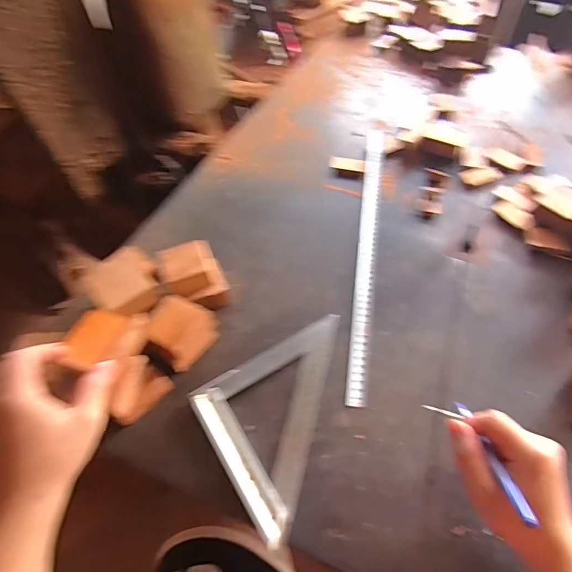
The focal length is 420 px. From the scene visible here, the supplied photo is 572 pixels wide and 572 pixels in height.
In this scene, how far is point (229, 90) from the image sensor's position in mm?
925

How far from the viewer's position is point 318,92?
34.17 inches

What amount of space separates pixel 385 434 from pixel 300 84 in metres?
0.750

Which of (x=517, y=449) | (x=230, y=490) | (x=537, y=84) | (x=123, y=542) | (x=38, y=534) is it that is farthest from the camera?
(x=123, y=542)

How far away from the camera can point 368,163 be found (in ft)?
2.267

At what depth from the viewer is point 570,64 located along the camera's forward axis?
804 mm

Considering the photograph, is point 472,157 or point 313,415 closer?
point 313,415

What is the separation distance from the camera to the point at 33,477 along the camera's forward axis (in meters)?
0.357

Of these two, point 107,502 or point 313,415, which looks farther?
point 107,502

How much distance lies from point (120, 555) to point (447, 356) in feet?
3.667

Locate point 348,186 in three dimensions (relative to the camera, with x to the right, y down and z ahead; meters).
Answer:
(0.102, -0.156, 0.667)

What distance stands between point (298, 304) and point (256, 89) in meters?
0.620

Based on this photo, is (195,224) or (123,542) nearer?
(195,224)

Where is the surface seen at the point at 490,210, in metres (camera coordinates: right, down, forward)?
(0.304, -0.112, 0.596)

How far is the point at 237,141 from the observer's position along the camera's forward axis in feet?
2.571

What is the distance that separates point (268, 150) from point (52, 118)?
346mm

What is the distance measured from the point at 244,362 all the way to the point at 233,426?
0.254 ft

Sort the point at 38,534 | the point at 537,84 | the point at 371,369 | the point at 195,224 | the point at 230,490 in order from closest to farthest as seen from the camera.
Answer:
the point at 38,534 → the point at 230,490 → the point at 371,369 → the point at 195,224 → the point at 537,84

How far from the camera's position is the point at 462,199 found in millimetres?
617

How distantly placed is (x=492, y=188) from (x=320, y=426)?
45.1 centimetres

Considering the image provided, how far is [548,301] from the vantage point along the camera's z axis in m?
0.495

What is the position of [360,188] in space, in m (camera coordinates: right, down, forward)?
(0.120, -0.152, 0.660)

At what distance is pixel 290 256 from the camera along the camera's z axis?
594mm
